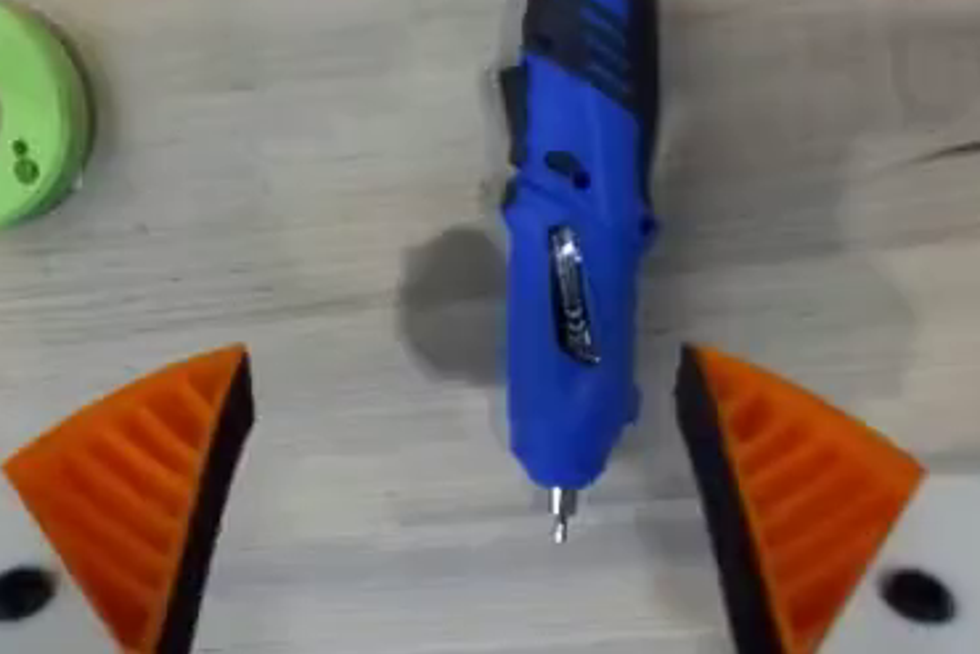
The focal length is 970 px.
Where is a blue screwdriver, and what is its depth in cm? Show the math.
Position in the image: (581, 86)
Opposite edges: (504, 221), (652, 221)
Apparent span = 652 − 504 = 148 px
True span ≈ 5.1 cm
Distance from the camera = focal length × true span / apparent span = 970 × 5.1 / 148 = 33.4 cm
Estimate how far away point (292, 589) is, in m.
0.407
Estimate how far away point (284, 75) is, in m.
0.373
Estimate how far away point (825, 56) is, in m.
0.351
